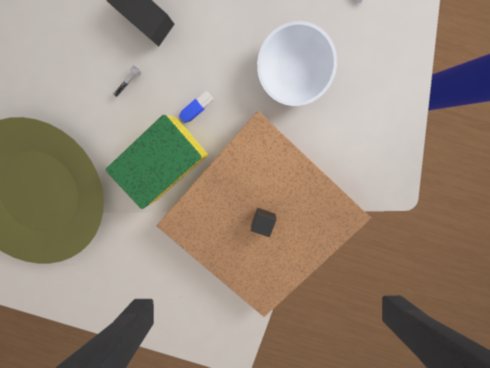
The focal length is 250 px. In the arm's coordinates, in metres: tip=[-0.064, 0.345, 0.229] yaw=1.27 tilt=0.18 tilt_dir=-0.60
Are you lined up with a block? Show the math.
Block: at (145, 18)
Spot straight below the gripper: (261, 208)
Offset right in the image ≈ -0.119 m
Offset up in the image ≈ 0.200 m
Image right, in the arm's axes = (cos(yaw), sin(yaw)) = (cos(1.27), sin(1.27)) = (0.296, 0.955)
Image up, in the arm's axes = (-sin(yaw), cos(yaw)) = (-0.955, 0.296)
Move = offset right × image right + offset up × image up = -0.119 × (0.296, 0.955) + 0.200 × (-0.955, 0.296) = (-0.226, -0.054) m
Target = tip + move = (-0.064, 0.345) + (-0.226, -0.054) = (-0.290, 0.291) m
Length of the move = √((-0.226)² + (-0.054)²) = 0.232 m
Lined up (within 0.02 m)? 0.232 ≥ 0.02, so no
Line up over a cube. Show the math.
Cube: at (263, 222)
Spot straight below the gripper: (261, 208)
Offset right in the image ≈ 0.002 m
Offset up in the image ≈ -0.010 m
Image right, in the arm's axes = (cos(yaw), sin(yaw)) = (cos(1.27), sin(1.27)) = (0.296, 0.955)
Image up, in the arm's axes = (-sin(yaw), cos(yaw)) = (-0.955, 0.296)
Move = offset right × image right + offset up × image up = 0.002 × (0.296, 0.955) + (-0.010) × (-0.955, 0.296) = (0.010, -0.001) m
Target = tip + move = (-0.064, 0.345) + (0.010, -0.001) = (-0.054, 0.344) m
Length of the move = √(0.010² + (-0.001)²) = 0.010 m
Lined up already (within 0.02 m)? 0.010 < 0.02, so yes
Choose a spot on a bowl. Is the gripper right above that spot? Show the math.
Bowl: at (297, 63)
Spot straight below the gripper: (261, 208)
Offset right in the image ≈ 0.040 m
Offset up in the image ≈ 0.159 m
Image right, in the arm's axes = (cos(yaw), sin(yaw)) = (cos(1.27), sin(1.27)) = (0.296, 0.955)
Image up, in the arm's axes = (-sin(yaw), cos(yaw)) = (-0.955, 0.296)
Move = offset right × image right + offset up × image up = 0.040 × (0.296, 0.955) + 0.159 × (-0.955, 0.296) = (-0.140, 0.085) m
Target = tip + move = (-0.064, 0.345) + (-0.140, 0.085) = (-0.204, 0.430) m
Length of the move = √((-0.140)² + 0.085²) = 0.164 m
Lined up (within 0.02 m)? 0.164 ≥ 0.02, so no
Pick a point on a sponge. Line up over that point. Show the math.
Sponge: at (156, 161)
Spot straight below the gripper: (261, 208)
Offset right in the image ≈ -0.112 m
Offset up in the image ≈ 0.055 m
Image right, in the arm's axes = (cos(yaw), sin(yaw)) = (cos(1.27), sin(1.27)) = (0.296, 0.955)
Image up, in the arm's axes = (-sin(yaw), cos(yaw)) = (-0.955, 0.296)
Move = offset right × image right + offset up × image up = -0.112 × (0.296, 0.955) + 0.055 × (-0.955, 0.296) = (-0.086, -0.091) m
Target = tip + move = (-0.064, 0.345) + (-0.086, -0.091) = (-0.150, 0.254) m
Length of the move = √((-0.086)² + (-0.091)²) = 0.125 m
Lined up already (within 0.02 m)? 0.125 ≥ 0.02, so no
